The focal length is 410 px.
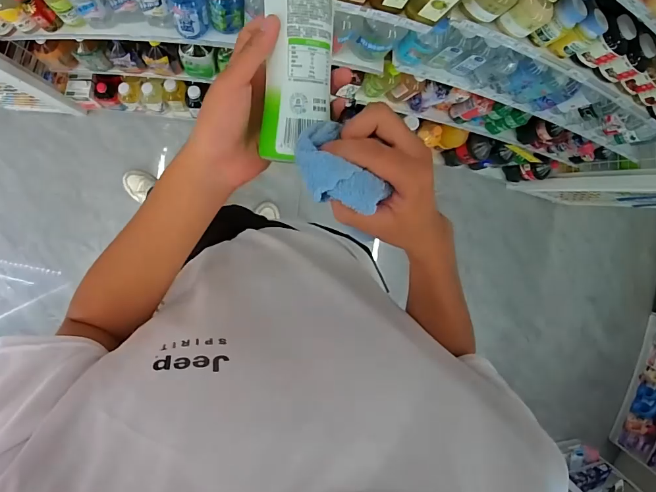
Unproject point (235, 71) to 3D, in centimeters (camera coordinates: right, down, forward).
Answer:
(-6.4, -13.3, 28.2)

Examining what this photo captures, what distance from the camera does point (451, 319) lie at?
0.430 meters

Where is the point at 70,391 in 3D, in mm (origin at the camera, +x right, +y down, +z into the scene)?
(-161, 100, 213)

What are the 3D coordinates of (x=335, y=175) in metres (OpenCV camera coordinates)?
(0.006, -0.047, 0.270)

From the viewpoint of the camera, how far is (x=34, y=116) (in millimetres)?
1212

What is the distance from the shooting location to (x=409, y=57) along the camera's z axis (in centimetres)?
72.9

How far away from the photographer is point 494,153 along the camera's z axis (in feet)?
4.407

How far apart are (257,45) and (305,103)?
0.057 m

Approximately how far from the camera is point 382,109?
28.7cm

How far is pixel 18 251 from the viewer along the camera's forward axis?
53.04 inches

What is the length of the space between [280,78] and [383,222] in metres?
0.134

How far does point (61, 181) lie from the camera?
130.5 centimetres

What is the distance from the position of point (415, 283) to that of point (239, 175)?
0.211 m

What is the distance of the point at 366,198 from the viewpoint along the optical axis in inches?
10.72

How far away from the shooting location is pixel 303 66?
0.286m
